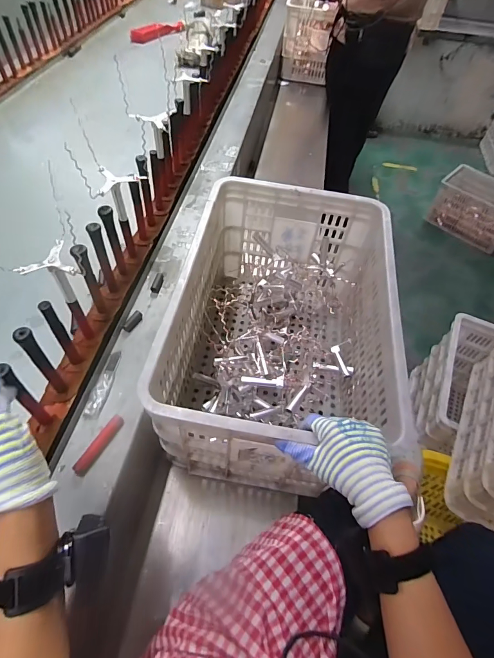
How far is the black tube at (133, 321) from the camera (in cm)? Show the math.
Edge pixels: (140, 312), (124, 331)
Real size ≈ 4.6 cm
Size in the image = √((140 − 124)² + (331 − 312)²) = 25 px
Focal length ≈ 360 px
Depth = focal length × real size / size in the image = 360 × 4.6 / 25 = 66.2 cm
